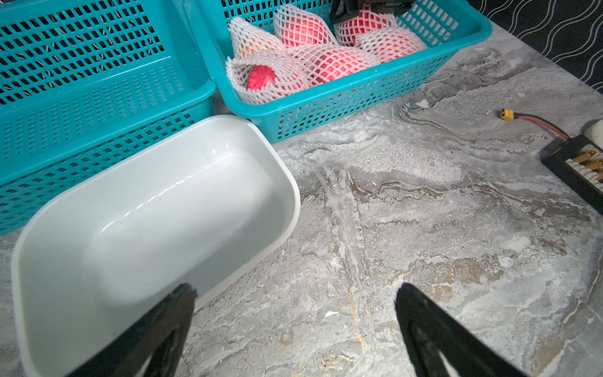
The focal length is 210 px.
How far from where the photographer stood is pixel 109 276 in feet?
0.766

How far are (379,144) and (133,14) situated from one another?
41.7 cm

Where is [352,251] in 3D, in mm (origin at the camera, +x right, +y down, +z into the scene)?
(66, 82, 252)

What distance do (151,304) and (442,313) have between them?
26.7cm

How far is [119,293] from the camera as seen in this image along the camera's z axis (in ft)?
0.747

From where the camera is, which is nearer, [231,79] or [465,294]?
[231,79]

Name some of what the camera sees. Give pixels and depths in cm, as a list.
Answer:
- white tub (147, 212): 26.2 cm

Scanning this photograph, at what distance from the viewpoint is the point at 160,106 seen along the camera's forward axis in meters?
0.202

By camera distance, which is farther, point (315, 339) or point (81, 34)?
point (81, 34)

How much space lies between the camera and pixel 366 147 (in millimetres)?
313

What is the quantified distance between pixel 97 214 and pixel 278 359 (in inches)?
9.69

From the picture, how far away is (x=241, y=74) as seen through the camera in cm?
21.7

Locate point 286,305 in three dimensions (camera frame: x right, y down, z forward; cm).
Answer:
(-1.2, 12.9, 22.7)

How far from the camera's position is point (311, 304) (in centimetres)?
22.9

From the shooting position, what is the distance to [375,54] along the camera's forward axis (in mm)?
283

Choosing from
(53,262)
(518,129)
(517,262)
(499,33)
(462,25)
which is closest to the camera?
(53,262)

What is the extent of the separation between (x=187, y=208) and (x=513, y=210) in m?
0.423

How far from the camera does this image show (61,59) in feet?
1.018
